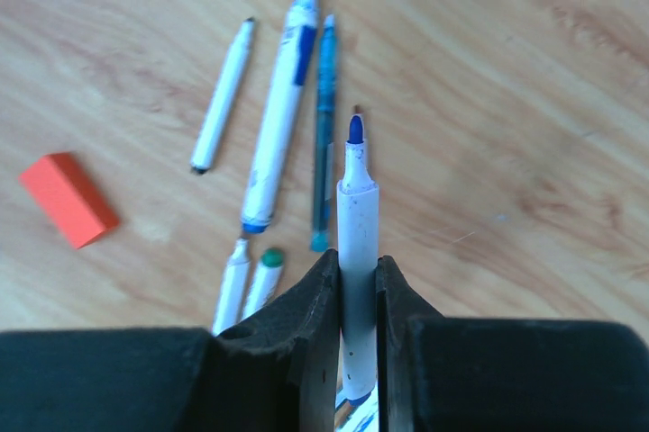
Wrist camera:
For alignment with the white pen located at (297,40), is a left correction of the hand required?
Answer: Yes
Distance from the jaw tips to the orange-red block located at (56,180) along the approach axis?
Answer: 6.6 cm
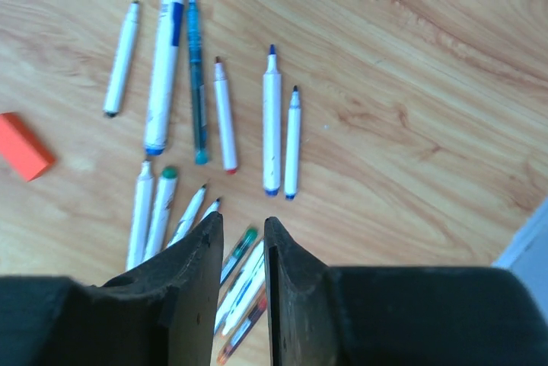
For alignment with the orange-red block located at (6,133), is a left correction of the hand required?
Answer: Yes
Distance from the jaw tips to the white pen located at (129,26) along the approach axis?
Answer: 14.9 cm
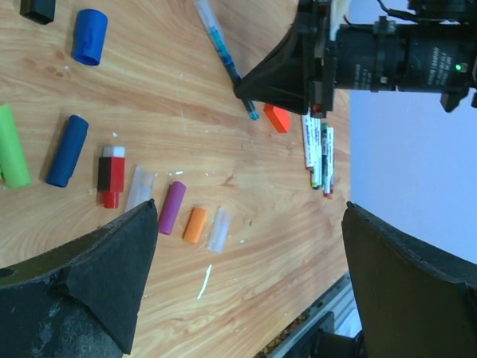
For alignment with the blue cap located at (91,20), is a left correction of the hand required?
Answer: Yes
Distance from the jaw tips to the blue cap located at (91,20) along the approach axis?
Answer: 11.9 cm
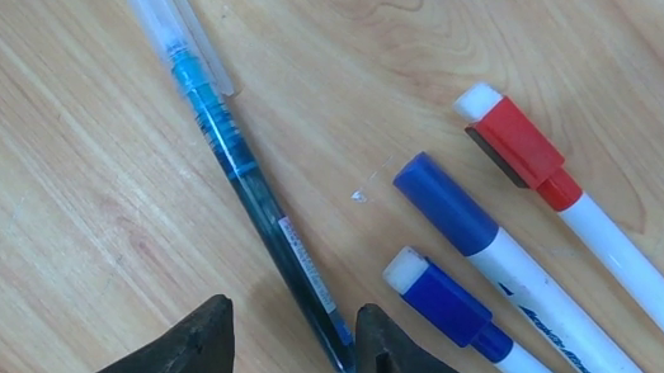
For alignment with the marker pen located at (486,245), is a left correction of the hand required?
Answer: No
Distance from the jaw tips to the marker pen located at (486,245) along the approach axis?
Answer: 1.1 cm
